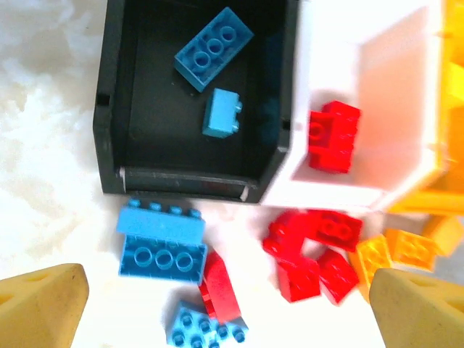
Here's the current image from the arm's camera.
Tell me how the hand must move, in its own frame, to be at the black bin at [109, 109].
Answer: 0.068m to the left, 0.036m up, 0.091m forward.
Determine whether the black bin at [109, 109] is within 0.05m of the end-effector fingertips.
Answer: No.
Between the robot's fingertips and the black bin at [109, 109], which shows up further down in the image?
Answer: The robot's fingertips.
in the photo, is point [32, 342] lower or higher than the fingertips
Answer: Lower.
